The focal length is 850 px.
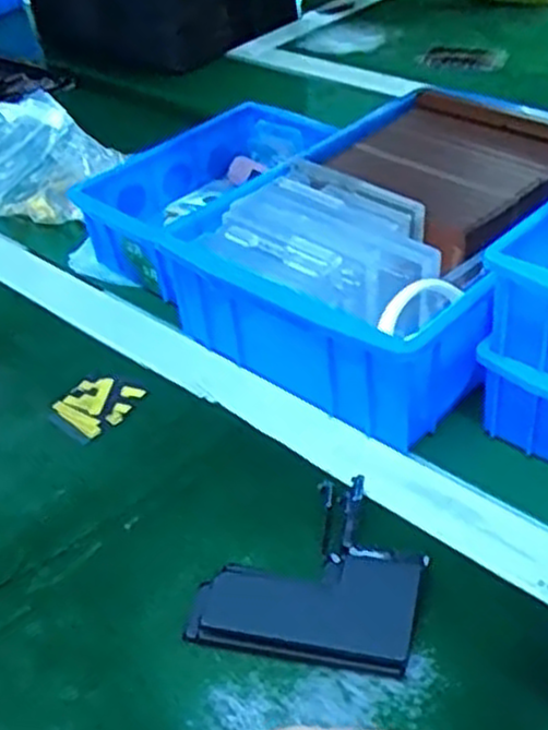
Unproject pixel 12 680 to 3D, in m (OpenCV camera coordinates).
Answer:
(-0.122, 0.148, 0.389)

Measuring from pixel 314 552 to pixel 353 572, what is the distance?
0.028 meters

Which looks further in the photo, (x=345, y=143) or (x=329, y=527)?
(x=345, y=143)

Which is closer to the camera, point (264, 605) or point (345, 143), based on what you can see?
point (264, 605)

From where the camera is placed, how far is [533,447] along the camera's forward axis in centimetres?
46.5

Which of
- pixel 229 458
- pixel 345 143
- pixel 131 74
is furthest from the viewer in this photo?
pixel 131 74

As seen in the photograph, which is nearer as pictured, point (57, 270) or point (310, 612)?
point (310, 612)

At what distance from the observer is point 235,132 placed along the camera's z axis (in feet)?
2.395

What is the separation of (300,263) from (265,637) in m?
0.232

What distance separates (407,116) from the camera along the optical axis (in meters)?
0.660

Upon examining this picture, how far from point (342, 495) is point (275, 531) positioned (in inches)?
1.66

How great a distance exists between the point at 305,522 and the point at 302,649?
0.079 m

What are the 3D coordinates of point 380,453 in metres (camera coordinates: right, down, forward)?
(0.061, 0.051, 0.482)

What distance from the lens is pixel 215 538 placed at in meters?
0.441

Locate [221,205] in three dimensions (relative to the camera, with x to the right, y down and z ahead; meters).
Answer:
(-0.035, -0.105, 0.568)

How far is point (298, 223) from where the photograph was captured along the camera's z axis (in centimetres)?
54.7

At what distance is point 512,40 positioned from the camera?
0.991 metres

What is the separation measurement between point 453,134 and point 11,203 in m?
0.386

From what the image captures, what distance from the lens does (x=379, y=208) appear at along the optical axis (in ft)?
1.788

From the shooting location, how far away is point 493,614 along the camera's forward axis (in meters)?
0.399

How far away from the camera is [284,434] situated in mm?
503

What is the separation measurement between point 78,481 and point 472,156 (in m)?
0.371

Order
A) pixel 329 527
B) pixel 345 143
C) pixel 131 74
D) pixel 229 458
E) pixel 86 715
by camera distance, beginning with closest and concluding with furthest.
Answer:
pixel 86 715, pixel 329 527, pixel 229 458, pixel 345 143, pixel 131 74
